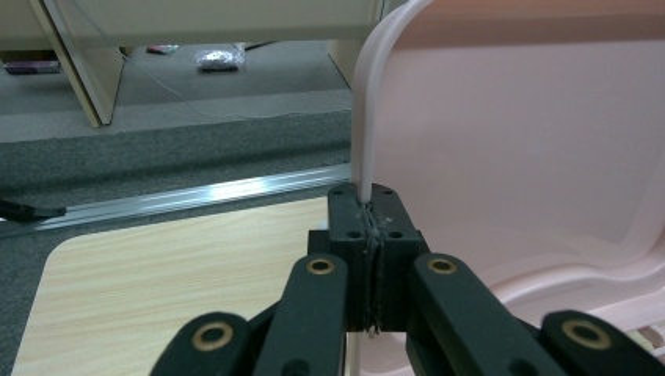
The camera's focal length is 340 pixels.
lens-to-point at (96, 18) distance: 113.1 centimetres.
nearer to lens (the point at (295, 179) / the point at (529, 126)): The point at (529, 126).
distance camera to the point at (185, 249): 33.5 centimetres.
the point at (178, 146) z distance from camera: 135.7 centimetres.
